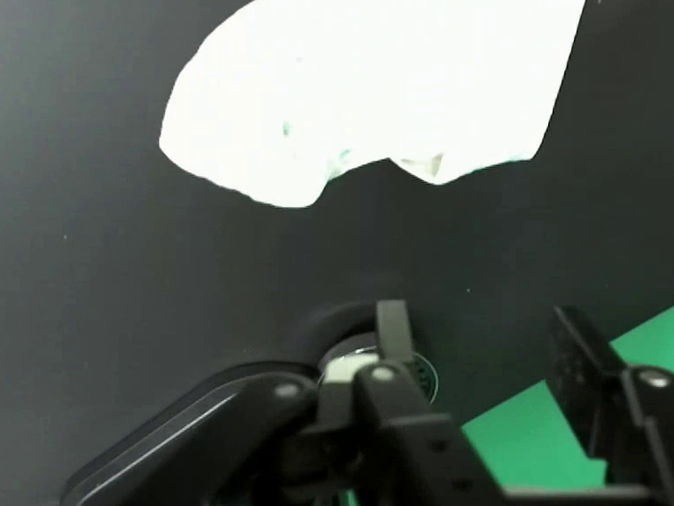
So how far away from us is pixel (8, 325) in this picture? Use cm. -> ~43.6 centimeters
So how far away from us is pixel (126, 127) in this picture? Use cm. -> ~37.1 centimeters
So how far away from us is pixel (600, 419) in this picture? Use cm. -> ~13.3 centimeters
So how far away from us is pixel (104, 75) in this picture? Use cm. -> ~35.3 centimeters
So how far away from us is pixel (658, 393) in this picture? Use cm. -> ~11.8 centimeters
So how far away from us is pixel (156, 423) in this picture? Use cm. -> ~49.5 centimeters
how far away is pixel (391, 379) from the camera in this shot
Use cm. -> ~12.4 centimeters
